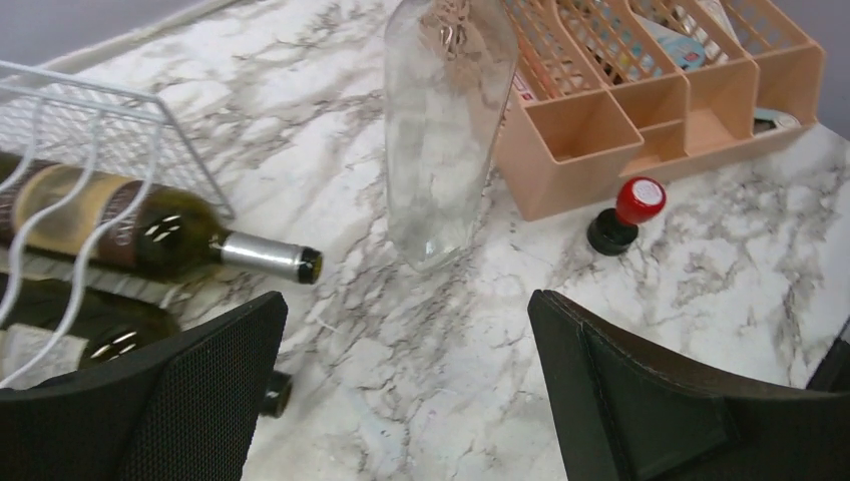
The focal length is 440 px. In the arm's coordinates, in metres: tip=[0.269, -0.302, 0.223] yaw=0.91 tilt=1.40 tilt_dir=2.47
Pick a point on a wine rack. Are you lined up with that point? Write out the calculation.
Wine rack: at (119, 140)
Going straight down, the gripper lands at: (398, 408)
Error right in the image ≈ -0.282 m
Error up in the image ≈ 0.247 m
Image right, in the arm's axes = (cos(yaw), sin(yaw)) = (cos(0.91), sin(0.91)) = (0.614, 0.790)
Image up, in the arm's axes = (-sin(yaw), cos(yaw)) = (-0.790, 0.614)
Move = error right · image right + error up · image up = -0.282 · (0.614, 0.790) + 0.247 · (-0.790, 0.614) = (-0.368, -0.071) m
Goal = tip + move = (0.269, -0.302) + (-0.368, -0.071) = (-0.099, -0.373) m
Distance to move = √((-0.368)² + (-0.071)²) = 0.375 m
Lined up (within 0.02 m)? 0.375 ≥ 0.02, so no
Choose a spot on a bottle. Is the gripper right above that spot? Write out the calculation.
Bottle: at (169, 245)
Going straight down, the gripper lands at: (398, 408)
Error right in the image ≈ -0.167 m
Error up in the image ≈ 0.099 m
Image right, in the arm's axes = (cos(yaw), sin(yaw)) = (cos(0.91), sin(0.91)) = (0.614, 0.790)
Image up, in the arm's axes = (-sin(yaw), cos(yaw)) = (-0.790, 0.614)
Move = error right · image right + error up · image up = -0.167 · (0.614, 0.790) + 0.099 · (-0.790, 0.614) = (-0.181, -0.071) m
Goal = tip + move = (0.269, -0.302) + (-0.181, -0.071) = (0.088, -0.373) m
Distance to move = √((-0.181)² + (-0.071)²) = 0.194 m
Lined up (within 0.02 m)? 0.194 ≥ 0.02, so no
